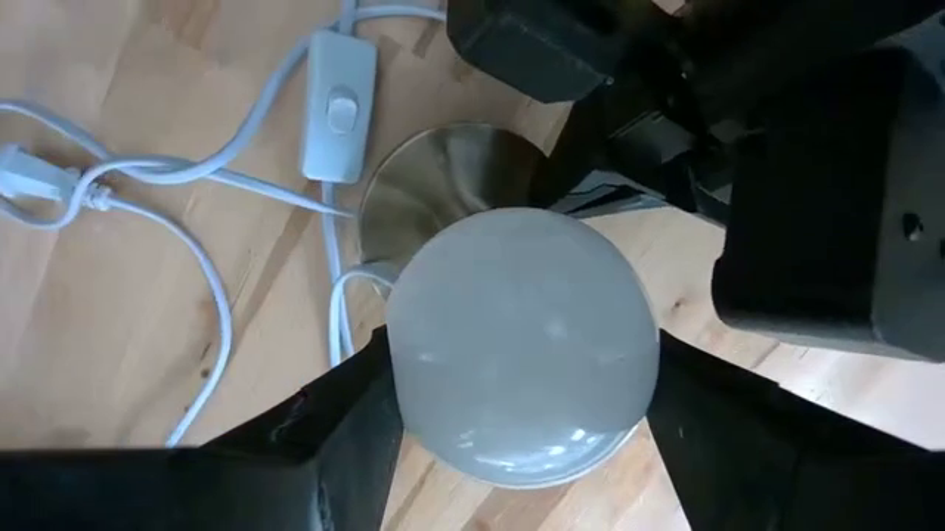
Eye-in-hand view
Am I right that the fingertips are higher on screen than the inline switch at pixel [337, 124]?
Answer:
No.
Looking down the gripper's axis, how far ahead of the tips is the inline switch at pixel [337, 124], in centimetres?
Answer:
Approximately 13 cm.
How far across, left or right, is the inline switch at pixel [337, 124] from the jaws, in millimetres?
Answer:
74 mm to the left.
